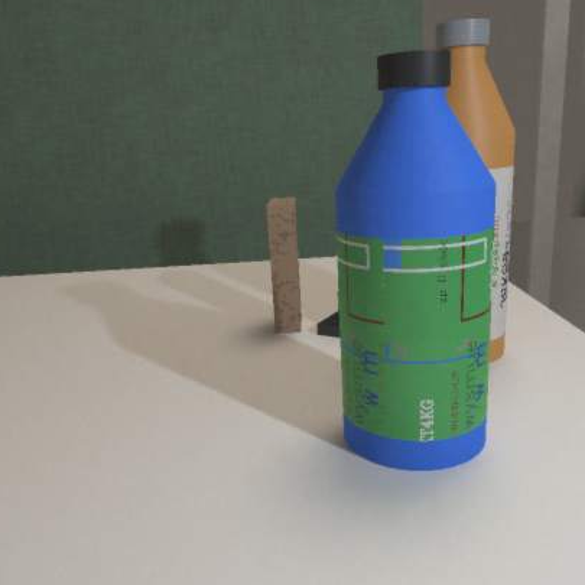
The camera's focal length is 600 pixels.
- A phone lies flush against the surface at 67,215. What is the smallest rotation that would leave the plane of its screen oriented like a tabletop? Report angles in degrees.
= 90
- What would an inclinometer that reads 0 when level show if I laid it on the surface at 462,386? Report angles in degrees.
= 90
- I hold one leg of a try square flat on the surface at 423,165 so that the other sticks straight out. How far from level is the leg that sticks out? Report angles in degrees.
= 32
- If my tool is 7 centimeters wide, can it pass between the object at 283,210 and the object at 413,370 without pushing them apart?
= Yes.
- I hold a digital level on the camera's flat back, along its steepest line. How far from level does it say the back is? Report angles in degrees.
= 75
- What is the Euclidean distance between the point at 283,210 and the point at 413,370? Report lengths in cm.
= 21
